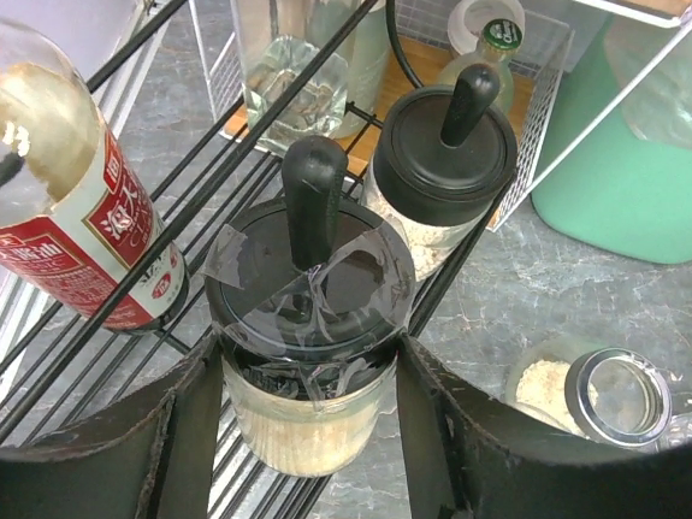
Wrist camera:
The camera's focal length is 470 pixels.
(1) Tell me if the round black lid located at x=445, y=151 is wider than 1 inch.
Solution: yes
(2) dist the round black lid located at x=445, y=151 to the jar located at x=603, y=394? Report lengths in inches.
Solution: 9.2 inches
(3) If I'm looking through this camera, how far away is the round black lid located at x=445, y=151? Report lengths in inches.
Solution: 8.0 inches
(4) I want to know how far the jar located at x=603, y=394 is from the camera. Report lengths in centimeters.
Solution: 32.8 centimeters
